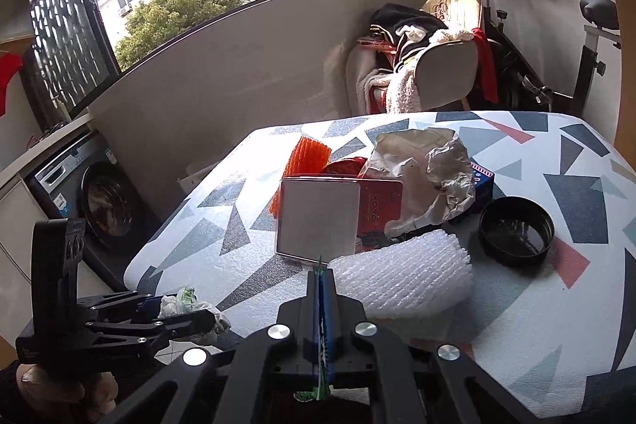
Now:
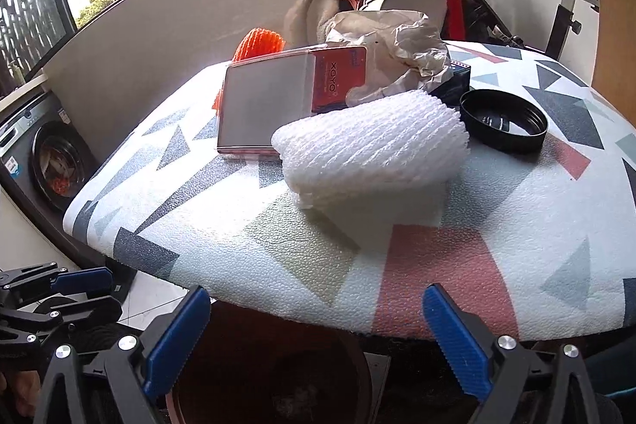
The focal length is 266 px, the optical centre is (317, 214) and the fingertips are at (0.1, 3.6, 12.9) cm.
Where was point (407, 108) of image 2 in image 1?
[428, 259]
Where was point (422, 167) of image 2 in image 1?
[433, 308]
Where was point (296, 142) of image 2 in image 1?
[344, 284]
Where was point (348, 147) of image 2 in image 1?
[382, 296]
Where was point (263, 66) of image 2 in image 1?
[315, 187]
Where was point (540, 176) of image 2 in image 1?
[535, 290]
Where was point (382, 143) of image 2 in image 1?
[406, 292]
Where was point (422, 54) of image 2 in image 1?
[450, 182]
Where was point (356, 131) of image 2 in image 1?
[388, 281]
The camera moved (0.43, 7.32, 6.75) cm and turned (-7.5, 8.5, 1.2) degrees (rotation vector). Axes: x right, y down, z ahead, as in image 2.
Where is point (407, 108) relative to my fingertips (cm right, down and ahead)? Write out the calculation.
In image 1: (428, 259)
Lens distortion: too large to triangulate
Depth: about 15.0 cm
Right of the camera: about 5.6 cm
Down from the camera: about -6.6 cm
Offset = (right, down, depth) - fingertips = (5.6, -6.6, 15.0) - (0.1, 3.6, 12.9) = (5.5, -10.2, 2.1) cm
Would closing now pinch that exact spot? no
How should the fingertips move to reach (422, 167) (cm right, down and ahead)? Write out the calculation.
In image 1: (433, 308)
Lens distortion: too large to triangulate
Depth: about 14.0 cm
Right of the camera: about 5.9 cm
Down from the camera: about -2.6 cm
Offset = (right, down, depth) - fingertips = (5.9, -2.6, 14.0) - (0.1, 3.6, 12.9) = (5.8, -6.2, 1.1) cm
Would closing now pinch that exact spot? no
